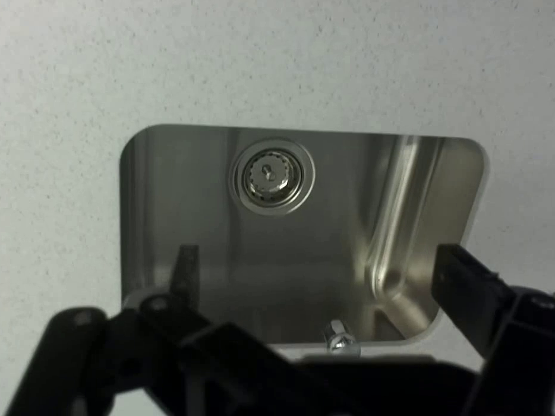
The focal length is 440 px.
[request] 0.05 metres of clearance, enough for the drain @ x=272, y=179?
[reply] nope
